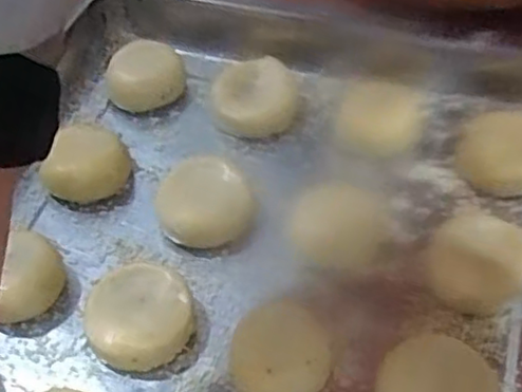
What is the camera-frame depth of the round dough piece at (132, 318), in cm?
39.5
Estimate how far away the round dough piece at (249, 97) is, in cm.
48.2
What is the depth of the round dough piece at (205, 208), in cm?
44.3
